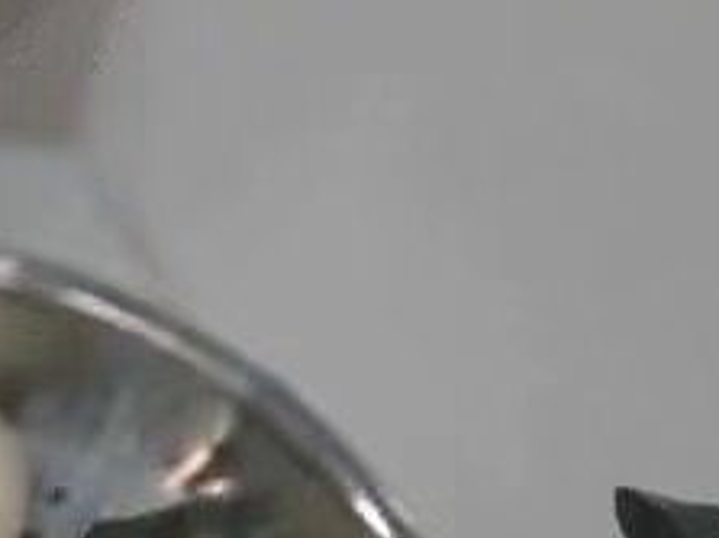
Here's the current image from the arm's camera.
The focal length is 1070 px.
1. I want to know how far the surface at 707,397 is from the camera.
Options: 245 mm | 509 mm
509 mm
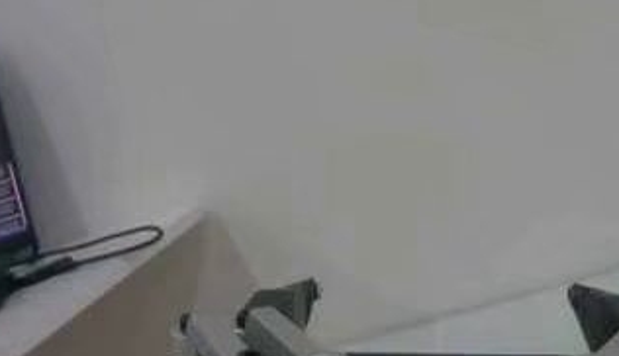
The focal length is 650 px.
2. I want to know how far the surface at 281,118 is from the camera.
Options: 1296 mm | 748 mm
748 mm
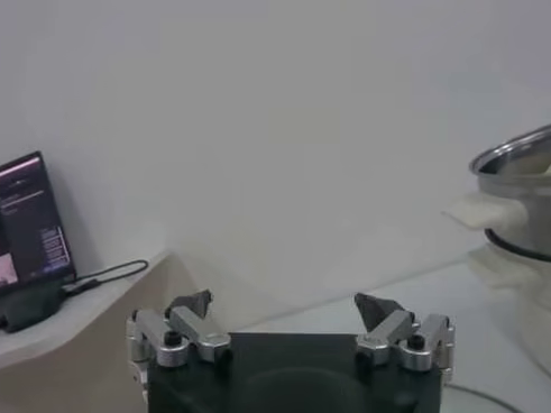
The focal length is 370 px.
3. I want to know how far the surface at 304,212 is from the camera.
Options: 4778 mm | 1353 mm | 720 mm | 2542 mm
720 mm
